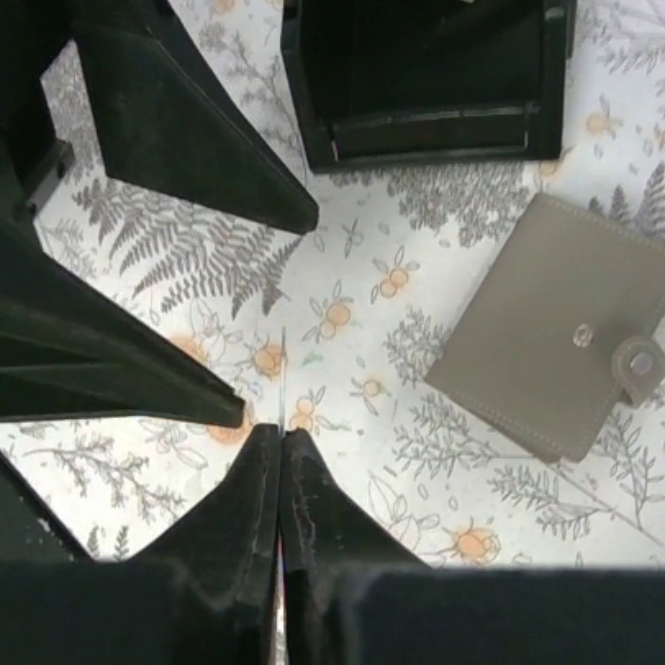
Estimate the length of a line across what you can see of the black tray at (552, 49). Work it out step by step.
True span ≈ 12.0 cm
Edges: (284, 61), (565, 61)
Span in pixels = 565 - 284 = 281 px
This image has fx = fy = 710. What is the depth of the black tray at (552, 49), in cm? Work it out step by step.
Depth = focal length * true span / span in pixels = 710 * 12.0 / 281 = 30.3 cm
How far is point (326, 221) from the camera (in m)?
0.384
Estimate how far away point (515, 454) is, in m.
0.336
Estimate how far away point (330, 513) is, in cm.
9.4
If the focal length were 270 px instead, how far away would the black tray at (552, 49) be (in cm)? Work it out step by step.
Depth = focal length * true span / span in pixels = 270 * 12.0 / 281 = 11.5 cm
